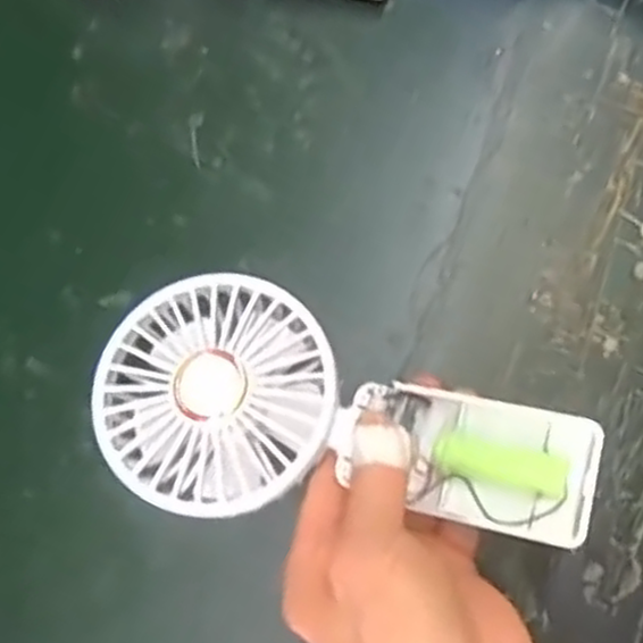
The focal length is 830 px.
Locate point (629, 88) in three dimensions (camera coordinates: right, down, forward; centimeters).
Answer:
(14.2, -10.8, 36.6)

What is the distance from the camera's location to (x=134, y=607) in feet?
1.086

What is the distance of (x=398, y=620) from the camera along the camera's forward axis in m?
0.248

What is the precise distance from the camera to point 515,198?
1.185ft

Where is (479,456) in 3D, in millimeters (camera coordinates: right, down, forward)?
(57, 49, 297)

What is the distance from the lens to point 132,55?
0.388 metres

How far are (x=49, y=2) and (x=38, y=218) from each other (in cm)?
10.6

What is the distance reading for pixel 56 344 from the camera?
360 millimetres

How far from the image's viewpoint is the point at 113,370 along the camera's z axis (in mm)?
313

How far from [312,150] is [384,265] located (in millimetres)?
62

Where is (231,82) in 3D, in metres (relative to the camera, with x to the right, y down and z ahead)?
(-0.041, -0.110, 0.384)

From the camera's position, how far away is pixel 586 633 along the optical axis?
0.317m

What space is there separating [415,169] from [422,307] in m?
0.064

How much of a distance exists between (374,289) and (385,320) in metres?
0.015

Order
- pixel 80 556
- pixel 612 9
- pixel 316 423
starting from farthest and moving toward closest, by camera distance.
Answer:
1. pixel 612 9
2. pixel 80 556
3. pixel 316 423

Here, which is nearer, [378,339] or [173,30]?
[378,339]

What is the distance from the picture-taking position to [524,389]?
33.9cm

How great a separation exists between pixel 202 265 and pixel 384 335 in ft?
0.269

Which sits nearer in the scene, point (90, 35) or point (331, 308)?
point (331, 308)

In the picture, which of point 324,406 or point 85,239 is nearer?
point 324,406

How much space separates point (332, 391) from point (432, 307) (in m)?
0.071

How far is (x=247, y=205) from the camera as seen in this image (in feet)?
1.183

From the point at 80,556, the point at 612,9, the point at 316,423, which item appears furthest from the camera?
the point at 612,9
